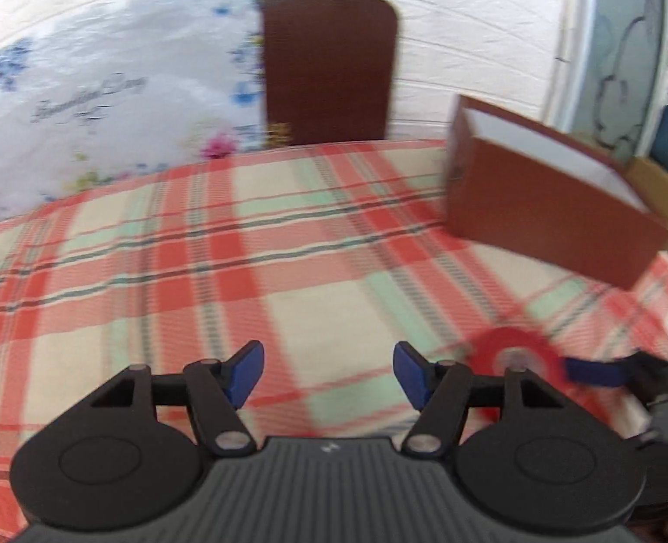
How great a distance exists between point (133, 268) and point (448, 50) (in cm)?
56.5

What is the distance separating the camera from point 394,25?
1.208 feet

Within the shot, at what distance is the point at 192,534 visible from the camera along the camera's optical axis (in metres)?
0.03

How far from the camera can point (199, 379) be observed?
3.34 inches

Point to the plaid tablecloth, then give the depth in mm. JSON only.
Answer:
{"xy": [319, 271], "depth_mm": 253}

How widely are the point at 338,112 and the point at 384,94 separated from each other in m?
0.08

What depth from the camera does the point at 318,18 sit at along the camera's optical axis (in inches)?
13.06

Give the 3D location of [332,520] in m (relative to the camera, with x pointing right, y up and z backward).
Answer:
(0.000, -0.040, -0.040)

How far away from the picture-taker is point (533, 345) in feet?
0.64

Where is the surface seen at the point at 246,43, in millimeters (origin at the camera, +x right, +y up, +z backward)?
(-108, 285, -322)

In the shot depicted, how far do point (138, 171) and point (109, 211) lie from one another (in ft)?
0.35

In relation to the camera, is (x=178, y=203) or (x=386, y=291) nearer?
(x=386, y=291)

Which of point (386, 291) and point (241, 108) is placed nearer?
point (386, 291)

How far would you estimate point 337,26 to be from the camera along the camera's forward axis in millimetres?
346

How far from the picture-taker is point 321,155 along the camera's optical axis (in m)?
0.40

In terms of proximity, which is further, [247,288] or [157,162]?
[157,162]

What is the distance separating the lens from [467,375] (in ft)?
0.29

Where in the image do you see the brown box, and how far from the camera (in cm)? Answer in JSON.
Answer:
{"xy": [549, 223], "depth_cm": 25.7}

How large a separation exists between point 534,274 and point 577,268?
69mm
